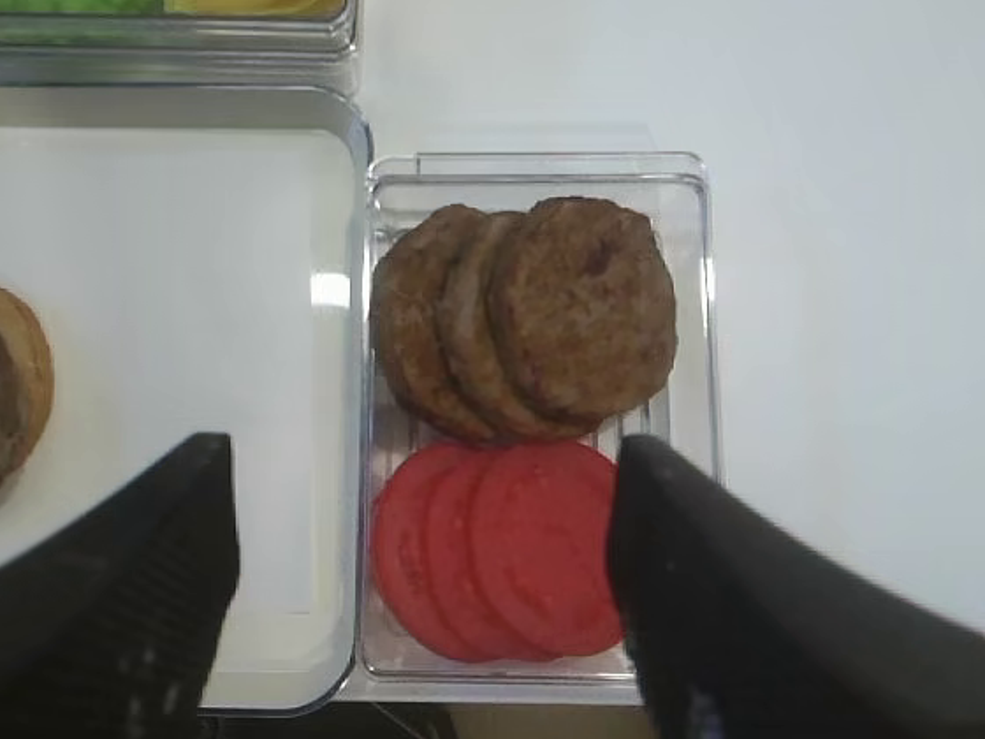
Query: Would the gripper have to move left or right to meet the patty at pixel column 581, row 291?
1. right 2. left
Result: 1
Query: How far does the patty at pixel column 581, row 291 lie from the point of view of this shot?
1. 64.7 cm 2. 32.8 cm
Result: 2
Query: If the hand keeps moving straight where it points, how far until the fingertips are level with the tray at pixel column 173, row 226?
1. 27.0 cm 2. 18.5 cm
Result: 1
